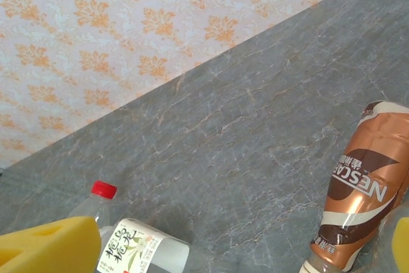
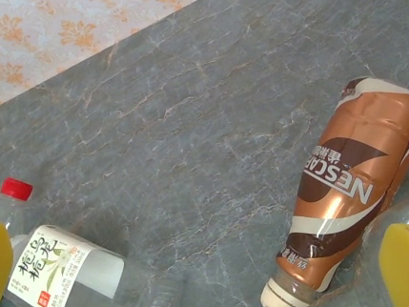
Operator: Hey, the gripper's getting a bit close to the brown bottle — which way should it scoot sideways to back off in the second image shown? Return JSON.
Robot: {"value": "left"}
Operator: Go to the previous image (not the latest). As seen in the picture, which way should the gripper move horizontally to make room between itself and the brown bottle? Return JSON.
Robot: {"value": "left"}
